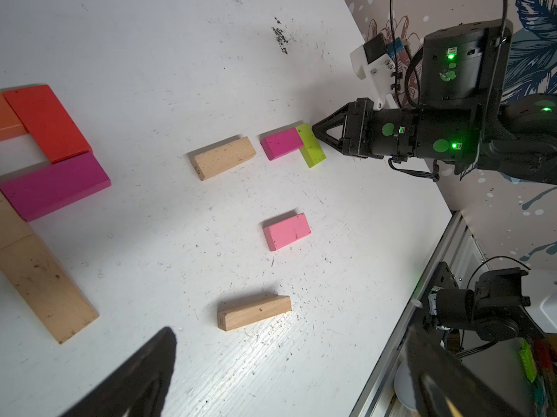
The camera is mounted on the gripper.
Distance of the long magenta block located at (53,183) from the lens?
A) 9 centimetres B) 19 centimetres
B
Which is closer: the red block located at (48,122), pixel (309,94)?
A) the red block located at (48,122) B) pixel (309,94)
A
Range to pixel (502,291)?
A) 111 centimetres B) 61 centimetres C) 33 centimetres
C
How much farther off is pixel (552,15) than pixel (47,156)?
A) 9 centimetres B) 16 centimetres
B
Work out how far pixel (328,378) is from the camera's viewpoint.
A) 29 centimetres B) 62 centimetres C) 14 centimetres D) 7 centimetres
A
Estimate how far from the lens pixel (422,274) is.
A) 30 centimetres B) 47 centimetres
B
dist the red block located at (48,122) to the long magenta block located at (53,183)?
A) 2 centimetres B) 1 centimetre C) 3 centimetres D) 5 centimetres
D
